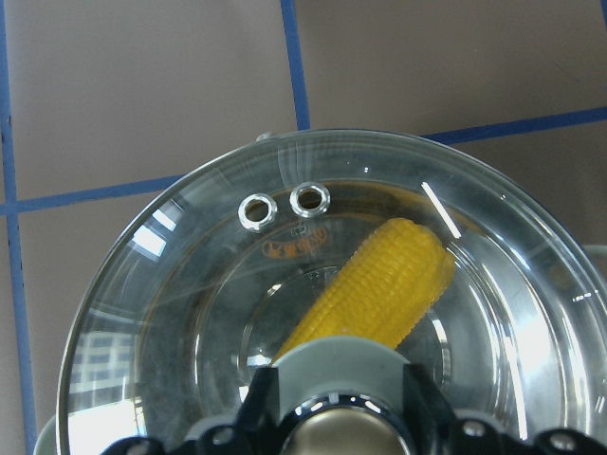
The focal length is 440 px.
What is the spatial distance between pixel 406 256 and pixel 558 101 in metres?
0.191

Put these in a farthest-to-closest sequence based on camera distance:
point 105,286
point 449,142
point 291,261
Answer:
point 449,142
point 291,261
point 105,286

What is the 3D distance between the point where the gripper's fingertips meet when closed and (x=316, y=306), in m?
0.084

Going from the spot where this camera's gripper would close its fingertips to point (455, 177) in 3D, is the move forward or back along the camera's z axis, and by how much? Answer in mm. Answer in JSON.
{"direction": "forward", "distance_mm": 36}

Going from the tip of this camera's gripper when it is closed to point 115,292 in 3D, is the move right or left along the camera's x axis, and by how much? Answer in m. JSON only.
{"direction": "left", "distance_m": 0.100}

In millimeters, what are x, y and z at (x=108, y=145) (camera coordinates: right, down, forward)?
(-158, -62, 345)

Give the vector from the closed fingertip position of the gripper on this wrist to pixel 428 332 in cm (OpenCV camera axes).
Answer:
(6.3, 0.7, 11.1)

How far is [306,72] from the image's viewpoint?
337mm

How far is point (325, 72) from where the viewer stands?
13.21 inches

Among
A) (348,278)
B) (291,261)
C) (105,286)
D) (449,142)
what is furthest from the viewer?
(449,142)

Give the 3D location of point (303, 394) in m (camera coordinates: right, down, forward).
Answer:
(-0.002, 0.057, 0.146)

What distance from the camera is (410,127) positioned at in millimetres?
327

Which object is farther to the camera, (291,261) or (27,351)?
(27,351)

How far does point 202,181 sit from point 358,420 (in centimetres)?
12.7

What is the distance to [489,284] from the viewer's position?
0.232 meters

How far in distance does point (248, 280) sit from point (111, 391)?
95 millimetres

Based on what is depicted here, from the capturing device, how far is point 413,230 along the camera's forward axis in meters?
0.233

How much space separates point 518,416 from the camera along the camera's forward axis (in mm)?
232

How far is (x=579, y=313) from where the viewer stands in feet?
0.626

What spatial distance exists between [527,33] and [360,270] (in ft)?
0.763

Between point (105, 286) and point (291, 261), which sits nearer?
point (105, 286)

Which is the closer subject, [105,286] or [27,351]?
[105,286]

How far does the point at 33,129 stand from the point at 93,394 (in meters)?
0.250

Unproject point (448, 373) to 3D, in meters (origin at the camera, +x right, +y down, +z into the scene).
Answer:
(0.083, 0.089, 0.262)

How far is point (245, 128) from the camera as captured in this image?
1.105ft

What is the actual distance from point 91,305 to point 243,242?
3.18 inches

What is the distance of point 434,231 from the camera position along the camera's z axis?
23.2 centimetres
